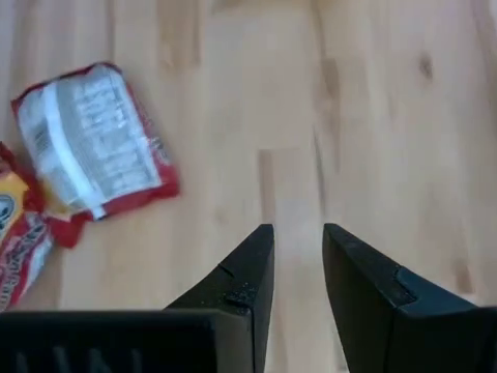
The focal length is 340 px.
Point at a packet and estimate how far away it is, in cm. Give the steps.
Pixel: (106, 171)
Edges: (53, 79), (119, 213)
Apparent span = √((119 - 53)² + (213 - 79)²) = 149 px
Physical span ≈ 11.6 cm
Depth = focal length · physical span / apparent span = 340 · 11.6 / 149 = 26.5 cm
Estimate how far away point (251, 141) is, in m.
0.254
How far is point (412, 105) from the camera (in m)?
0.231
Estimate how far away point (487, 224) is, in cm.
20.6
